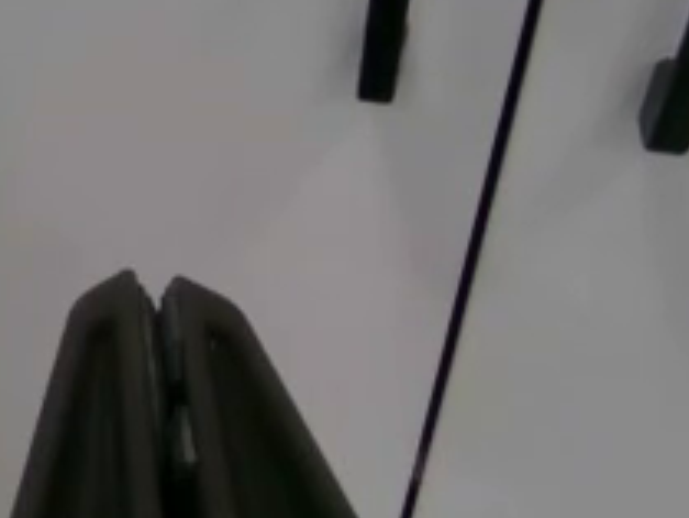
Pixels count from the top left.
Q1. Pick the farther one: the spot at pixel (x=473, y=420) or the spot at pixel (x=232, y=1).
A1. the spot at pixel (x=473, y=420)

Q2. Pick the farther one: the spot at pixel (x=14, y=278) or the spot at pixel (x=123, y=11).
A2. the spot at pixel (x=14, y=278)

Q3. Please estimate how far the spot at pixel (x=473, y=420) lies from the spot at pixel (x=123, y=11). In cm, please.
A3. 18.9cm

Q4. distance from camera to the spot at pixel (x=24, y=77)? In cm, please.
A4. 34.9cm

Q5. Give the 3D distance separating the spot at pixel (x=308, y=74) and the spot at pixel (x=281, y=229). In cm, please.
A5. 5.7cm

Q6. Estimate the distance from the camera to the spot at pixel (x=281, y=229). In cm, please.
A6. 37.3cm

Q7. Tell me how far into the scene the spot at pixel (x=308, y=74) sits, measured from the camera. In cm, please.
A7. 34.1cm

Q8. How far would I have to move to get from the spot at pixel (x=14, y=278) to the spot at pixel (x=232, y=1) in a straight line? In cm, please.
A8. 14.1cm

